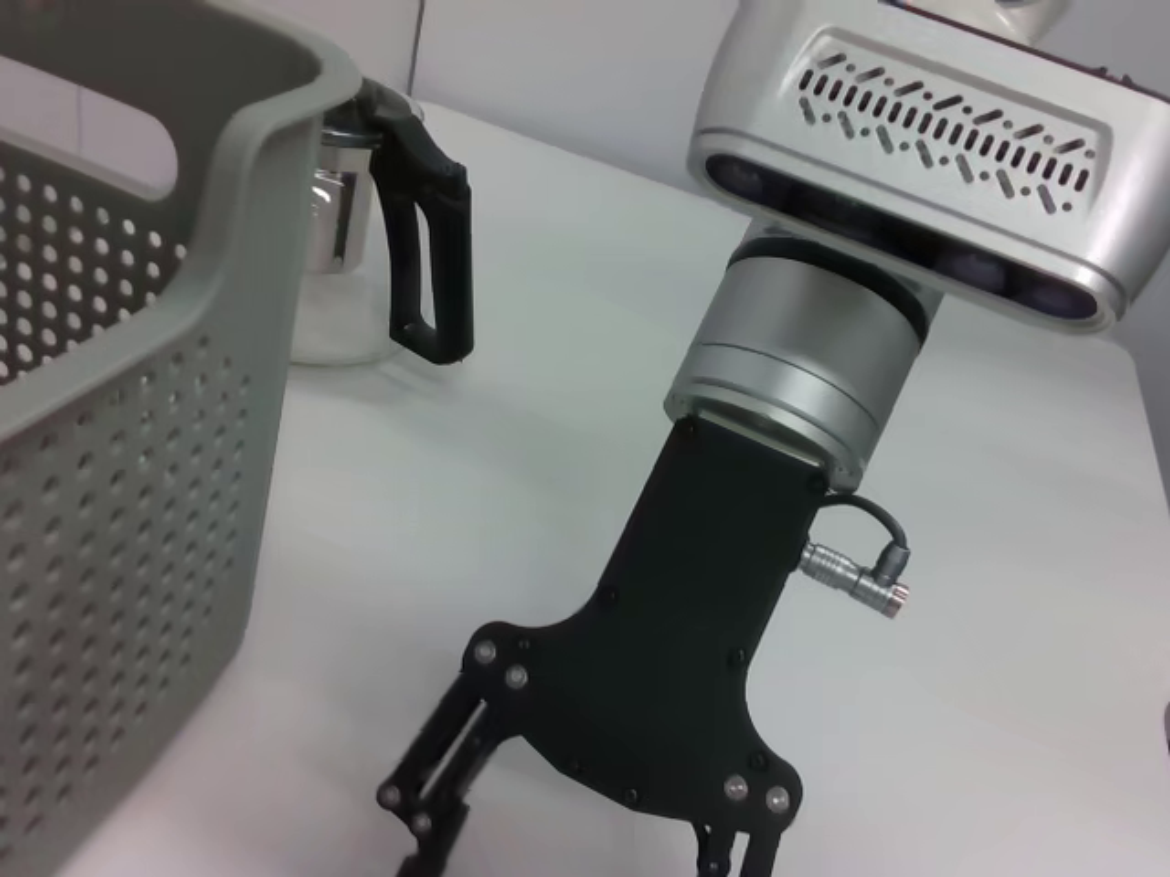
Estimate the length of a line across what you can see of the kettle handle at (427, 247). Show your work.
Actual span ≈ 11.5 cm
Opposite edges: (408, 104), (443, 363)
Span in pixels = √((443 - 408)² + (363 - 104)²) = 261 px
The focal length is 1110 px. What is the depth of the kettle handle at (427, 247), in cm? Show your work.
Distance from the camera = focal length × actual span / span in pixels = 1110 × 11.5 / 261 = 48.9 cm
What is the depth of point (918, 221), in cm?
20.8
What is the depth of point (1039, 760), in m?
0.42
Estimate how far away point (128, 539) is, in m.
0.26
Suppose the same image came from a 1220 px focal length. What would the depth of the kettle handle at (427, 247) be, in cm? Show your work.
Distance from the camera = focal length × actual span / span in pixels = 1220 × 11.5 / 261 = 53.8 cm
